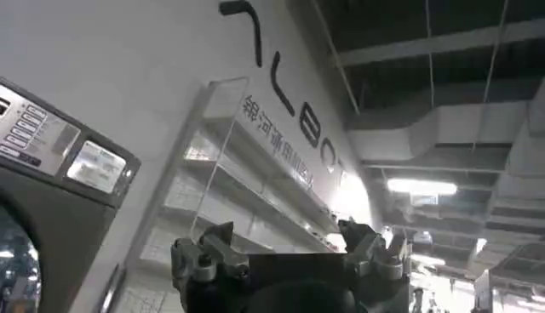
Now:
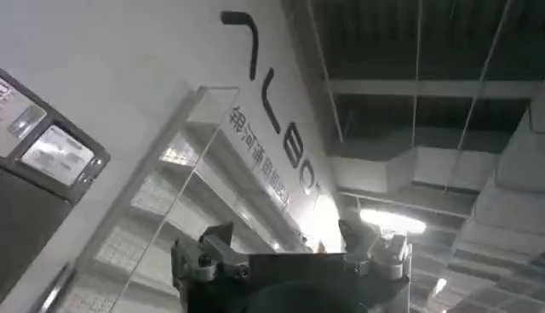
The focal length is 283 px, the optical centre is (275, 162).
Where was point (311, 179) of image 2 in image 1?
[332, 156]
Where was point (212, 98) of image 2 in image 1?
[223, 91]
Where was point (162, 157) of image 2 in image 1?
[185, 156]
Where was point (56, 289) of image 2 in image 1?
[112, 288]
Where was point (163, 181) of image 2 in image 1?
[189, 179]
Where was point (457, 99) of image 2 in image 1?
[476, 50]
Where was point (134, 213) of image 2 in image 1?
[168, 213]
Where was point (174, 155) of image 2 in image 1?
[196, 152]
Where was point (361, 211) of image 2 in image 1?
[388, 181]
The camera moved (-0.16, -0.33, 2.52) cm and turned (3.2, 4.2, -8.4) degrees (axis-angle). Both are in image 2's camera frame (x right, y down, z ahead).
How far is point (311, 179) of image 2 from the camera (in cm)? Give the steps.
In image 1: (332, 156)
Lens distortion: small
Corrected for the turn = (332, 156) rotated by (-3.2, -4.2, 8.4) degrees = (310, 179)
Shift in x = 310 - 311 = -1 px, too small to triangulate
Estimated depth ≈ 452.2 cm
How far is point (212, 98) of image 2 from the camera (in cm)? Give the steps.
In image 1: (223, 91)
Lens distortion: small
Corrected for the turn = (223, 91) rotated by (-3.2, -4.2, 8.4) degrees = (212, 98)
Shift in x = 212 - 212 = 0 px, too small to triangulate
Estimated depth ≈ 204.8 cm
